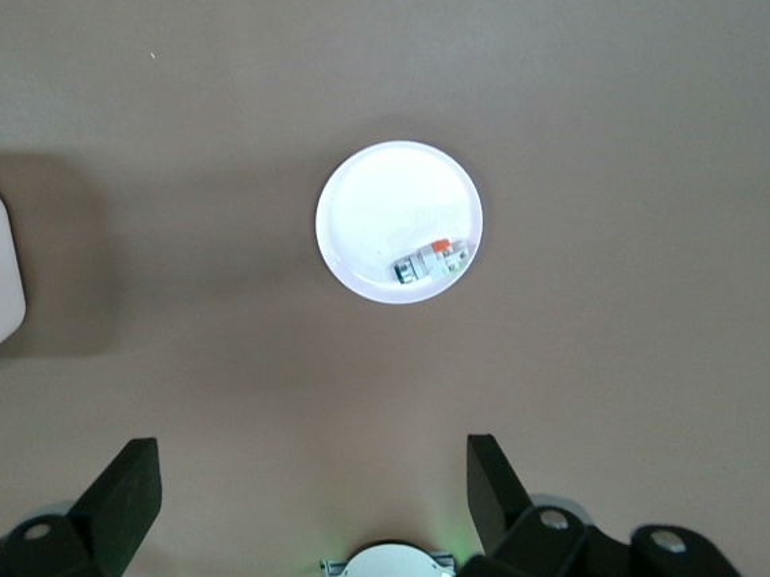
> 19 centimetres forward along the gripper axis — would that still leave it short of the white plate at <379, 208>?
yes
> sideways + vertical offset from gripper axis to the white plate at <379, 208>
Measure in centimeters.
5.0 centimetres to the right / 6.3 centimetres up
